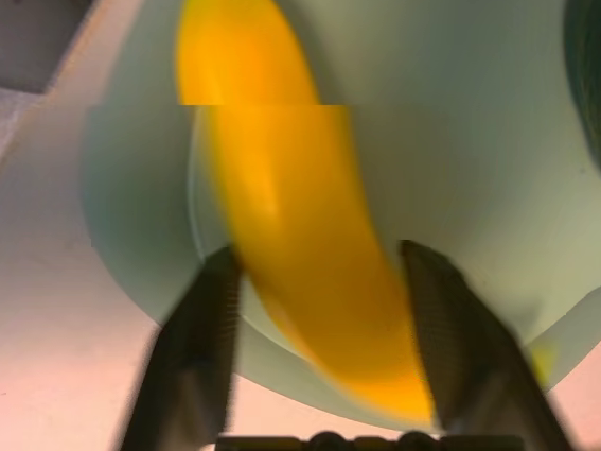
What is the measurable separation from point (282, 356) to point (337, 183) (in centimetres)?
7.6

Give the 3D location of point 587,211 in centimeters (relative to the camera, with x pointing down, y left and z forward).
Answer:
(-0.5, -10.8, 15.8)

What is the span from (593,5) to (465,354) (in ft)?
0.390

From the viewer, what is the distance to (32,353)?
0.145m

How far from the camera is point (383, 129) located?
0.137 meters

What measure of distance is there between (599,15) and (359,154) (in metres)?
0.085

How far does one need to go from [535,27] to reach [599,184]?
0.063m

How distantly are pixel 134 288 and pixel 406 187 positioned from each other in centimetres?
10.1

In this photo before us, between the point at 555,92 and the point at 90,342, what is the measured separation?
0.602ft

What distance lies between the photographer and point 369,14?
0.123 meters

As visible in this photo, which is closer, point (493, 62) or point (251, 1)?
point (251, 1)

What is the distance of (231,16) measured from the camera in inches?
3.96

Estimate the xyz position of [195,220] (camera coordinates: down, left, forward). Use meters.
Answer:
(-0.002, 0.033, 0.132)

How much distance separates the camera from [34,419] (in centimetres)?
15.4

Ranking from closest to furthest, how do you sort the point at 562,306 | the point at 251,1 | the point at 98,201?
1. the point at 251,1
2. the point at 98,201
3. the point at 562,306

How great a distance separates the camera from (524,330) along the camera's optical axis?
0.565 ft

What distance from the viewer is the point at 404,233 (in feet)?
0.494

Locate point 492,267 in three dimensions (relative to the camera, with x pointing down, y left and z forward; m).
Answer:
(0.016, -0.073, 0.160)

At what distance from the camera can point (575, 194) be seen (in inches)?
6.10

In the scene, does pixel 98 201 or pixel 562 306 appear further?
pixel 562 306

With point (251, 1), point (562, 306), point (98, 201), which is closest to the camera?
point (251, 1)

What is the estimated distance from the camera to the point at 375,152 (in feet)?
0.456

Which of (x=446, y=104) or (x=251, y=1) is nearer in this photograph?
(x=251, y=1)
